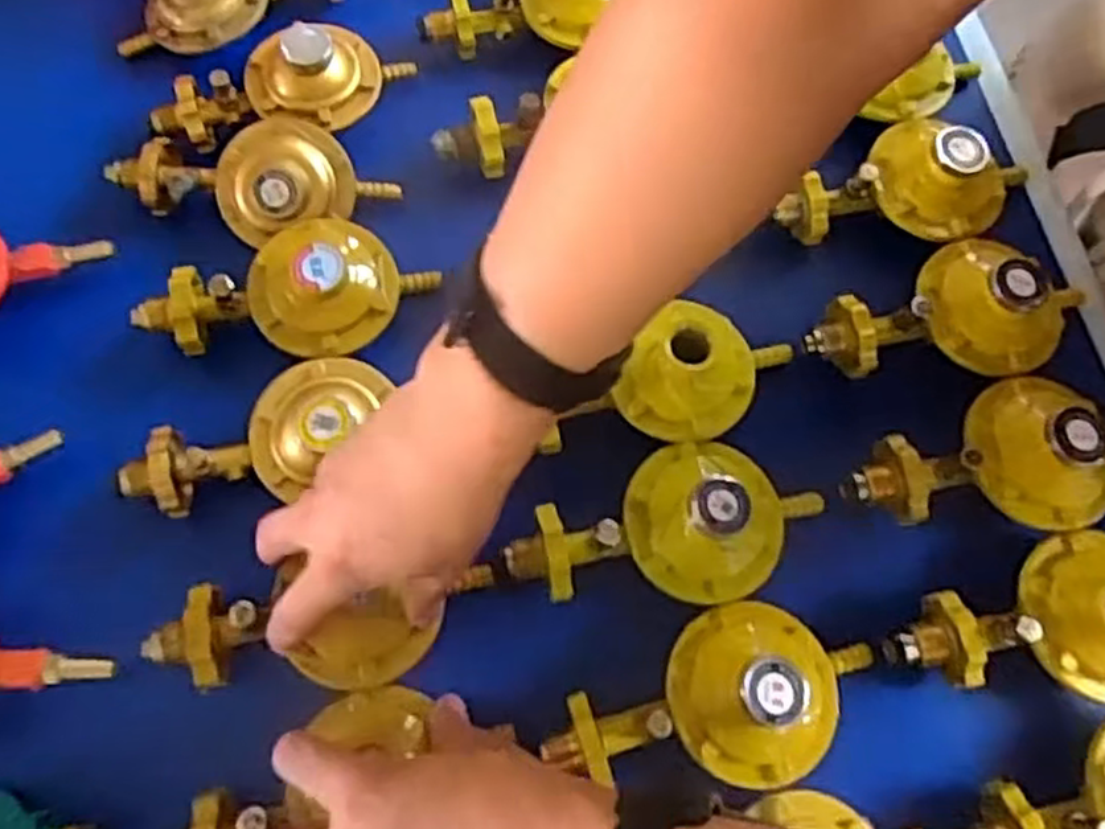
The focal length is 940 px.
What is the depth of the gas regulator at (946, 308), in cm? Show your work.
Edges: (828, 306), (1076, 310)
Physical size ~ 14.3 cm
Apparent size = sqrt((1076 - 828)**2 + (310 - 306)**2) = 248 px
Distance = focal length * physical size / apparent size = 940 * 14.3 / 248 = 54.2 cm
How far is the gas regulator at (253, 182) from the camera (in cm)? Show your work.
Edges: (105, 172), (400, 193)
Physical size ~ 18.1 cm
Apparent size = sqrt((400 - 105)**2 + (193 - 172)**2) = 296 px
Distance = focal length * physical size / apparent size = 940 * 18.1 / 296 = 57.5 cm
